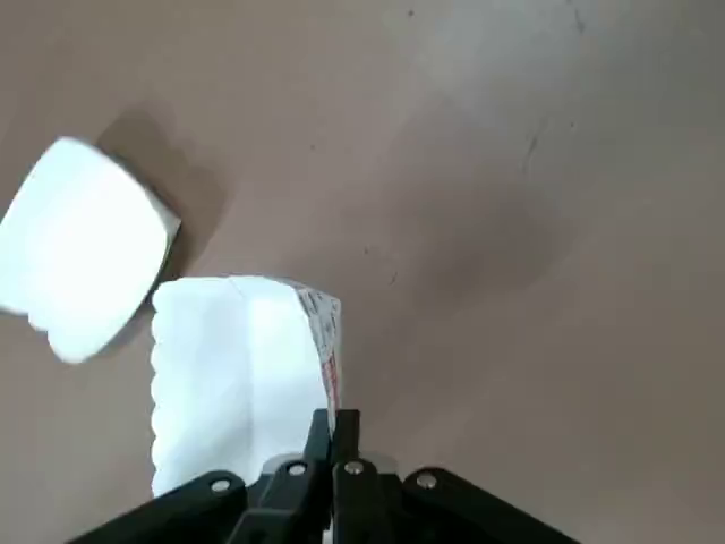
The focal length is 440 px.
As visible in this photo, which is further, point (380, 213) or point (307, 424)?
point (380, 213)

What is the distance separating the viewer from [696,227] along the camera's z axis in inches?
10.90

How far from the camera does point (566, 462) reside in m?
0.335

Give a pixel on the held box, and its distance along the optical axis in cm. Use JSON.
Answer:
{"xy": [239, 374], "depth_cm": 18.0}

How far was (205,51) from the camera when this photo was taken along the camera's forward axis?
294 millimetres

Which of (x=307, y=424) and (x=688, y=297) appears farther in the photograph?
(x=688, y=297)

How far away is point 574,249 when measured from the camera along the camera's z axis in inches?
11.50

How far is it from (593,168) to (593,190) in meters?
0.014

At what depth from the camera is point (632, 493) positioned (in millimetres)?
333

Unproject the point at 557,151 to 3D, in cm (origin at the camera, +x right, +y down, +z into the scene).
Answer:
(12.3, -7.8, 27.8)

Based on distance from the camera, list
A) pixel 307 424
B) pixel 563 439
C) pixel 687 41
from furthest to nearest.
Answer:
pixel 563 439, pixel 687 41, pixel 307 424

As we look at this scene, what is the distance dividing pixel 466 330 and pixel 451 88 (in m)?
0.165

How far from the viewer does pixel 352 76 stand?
0.933 ft

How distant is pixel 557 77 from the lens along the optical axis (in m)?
0.267

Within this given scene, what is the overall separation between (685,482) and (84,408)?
49.8 cm

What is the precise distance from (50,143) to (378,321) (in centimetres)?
28.4

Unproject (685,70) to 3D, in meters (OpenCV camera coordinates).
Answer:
(0.189, -0.119, 0.256)

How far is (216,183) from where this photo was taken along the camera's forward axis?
319 mm
